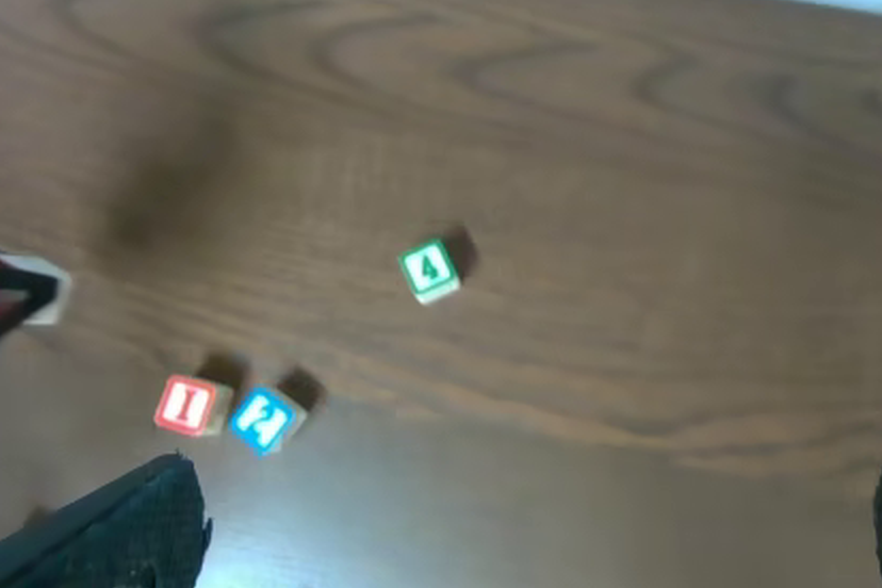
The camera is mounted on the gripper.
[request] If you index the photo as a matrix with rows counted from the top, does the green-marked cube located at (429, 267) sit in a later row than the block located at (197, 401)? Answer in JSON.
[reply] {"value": "no"}
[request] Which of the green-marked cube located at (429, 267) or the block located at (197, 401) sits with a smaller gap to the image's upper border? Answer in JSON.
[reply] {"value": "the green-marked cube"}
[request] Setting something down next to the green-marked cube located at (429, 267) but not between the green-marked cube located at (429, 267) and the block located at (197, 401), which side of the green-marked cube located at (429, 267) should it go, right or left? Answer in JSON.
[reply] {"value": "right"}
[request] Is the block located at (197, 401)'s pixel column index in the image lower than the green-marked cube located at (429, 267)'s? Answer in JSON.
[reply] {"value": "yes"}
